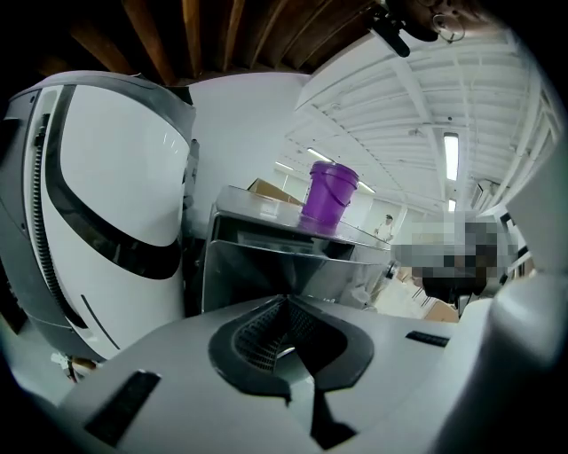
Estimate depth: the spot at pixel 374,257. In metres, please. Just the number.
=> 0.24
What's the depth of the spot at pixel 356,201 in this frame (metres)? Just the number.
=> 6.02
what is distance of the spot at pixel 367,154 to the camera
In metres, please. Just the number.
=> 2.78
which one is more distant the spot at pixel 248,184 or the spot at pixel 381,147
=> spot at pixel 381,147
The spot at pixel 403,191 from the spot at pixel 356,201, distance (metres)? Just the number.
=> 2.42
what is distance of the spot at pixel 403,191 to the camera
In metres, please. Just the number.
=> 3.68
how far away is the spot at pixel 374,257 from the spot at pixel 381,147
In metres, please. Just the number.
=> 3.33
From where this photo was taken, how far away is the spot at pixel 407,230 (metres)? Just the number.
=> 4.07
